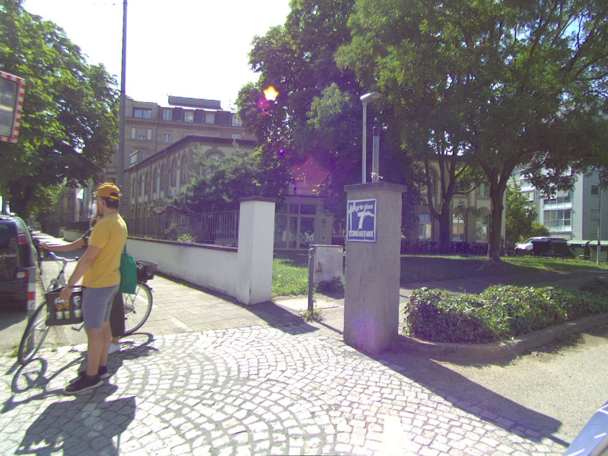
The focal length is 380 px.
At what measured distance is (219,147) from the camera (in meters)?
27.6

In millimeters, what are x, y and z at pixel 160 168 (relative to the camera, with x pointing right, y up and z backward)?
(-12795, 5101, -33715)

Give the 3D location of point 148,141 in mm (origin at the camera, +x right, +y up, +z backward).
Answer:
(-21567, 11563, -52487)

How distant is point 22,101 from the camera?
4.39 meters

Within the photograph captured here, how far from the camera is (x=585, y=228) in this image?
4883cm

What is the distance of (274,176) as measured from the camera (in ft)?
68.1

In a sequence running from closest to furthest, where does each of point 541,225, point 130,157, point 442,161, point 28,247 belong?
point 28,247
point 442,161
point 130,157
point 541,225

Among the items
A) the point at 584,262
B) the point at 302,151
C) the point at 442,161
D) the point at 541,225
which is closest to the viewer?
the point at 302,151

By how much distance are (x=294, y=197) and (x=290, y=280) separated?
17558 millimetres

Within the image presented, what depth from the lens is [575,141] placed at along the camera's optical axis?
8835 millimetres

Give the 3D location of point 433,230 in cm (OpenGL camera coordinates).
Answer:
(1037, -18, -3025)

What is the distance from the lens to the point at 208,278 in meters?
8.64

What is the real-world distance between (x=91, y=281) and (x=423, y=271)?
388 inches

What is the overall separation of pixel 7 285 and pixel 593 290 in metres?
10.8

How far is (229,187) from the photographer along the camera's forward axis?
20.9 meters

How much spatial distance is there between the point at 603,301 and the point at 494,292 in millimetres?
2343

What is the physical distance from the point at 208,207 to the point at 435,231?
18.5 metres

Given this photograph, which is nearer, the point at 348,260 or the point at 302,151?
the point at 348,260

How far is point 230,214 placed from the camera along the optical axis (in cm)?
814

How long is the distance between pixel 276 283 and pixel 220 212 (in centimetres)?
201

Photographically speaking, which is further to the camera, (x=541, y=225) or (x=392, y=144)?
(x=541, y=225)

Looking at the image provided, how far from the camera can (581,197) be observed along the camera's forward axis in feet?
162

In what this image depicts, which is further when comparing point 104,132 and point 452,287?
point 104,132
